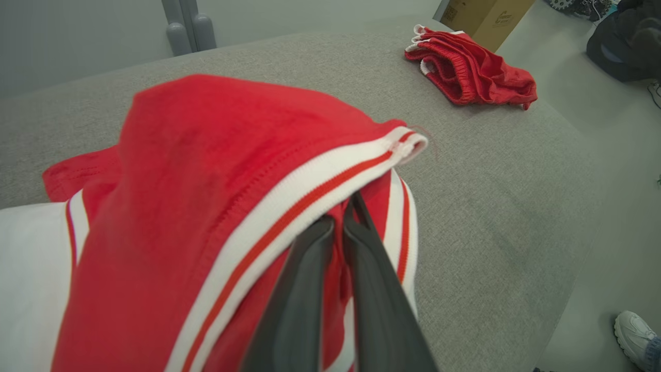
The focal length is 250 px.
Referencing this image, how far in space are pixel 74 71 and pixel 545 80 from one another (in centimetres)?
190.1

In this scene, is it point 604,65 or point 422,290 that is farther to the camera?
point 604,65

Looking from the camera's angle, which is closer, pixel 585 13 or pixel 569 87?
pixel 569 87

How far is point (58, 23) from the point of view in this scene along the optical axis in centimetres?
38.0

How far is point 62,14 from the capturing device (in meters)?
0.38

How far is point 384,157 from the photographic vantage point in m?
0.10

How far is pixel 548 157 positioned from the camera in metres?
0.34

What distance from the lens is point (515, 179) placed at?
0.965 feet

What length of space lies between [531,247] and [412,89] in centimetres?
22.5

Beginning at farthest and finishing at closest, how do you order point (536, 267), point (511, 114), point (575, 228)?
point (511, 114) → point (575, 228) → point (536, 267)

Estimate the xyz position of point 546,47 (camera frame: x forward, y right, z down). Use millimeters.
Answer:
(1543, 1365, -827)

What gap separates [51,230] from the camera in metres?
0.16

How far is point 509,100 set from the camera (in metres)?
0.35

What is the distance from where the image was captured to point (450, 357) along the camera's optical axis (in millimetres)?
184

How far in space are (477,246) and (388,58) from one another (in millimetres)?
276

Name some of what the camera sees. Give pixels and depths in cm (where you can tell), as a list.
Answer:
- cardboard box (488,18): 93.8 cm
- dark bag (624,41)

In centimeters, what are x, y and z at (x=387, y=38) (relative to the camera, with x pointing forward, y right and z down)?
(40.1, 9.0, -22.3)

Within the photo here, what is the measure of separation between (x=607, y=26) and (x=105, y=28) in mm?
2333
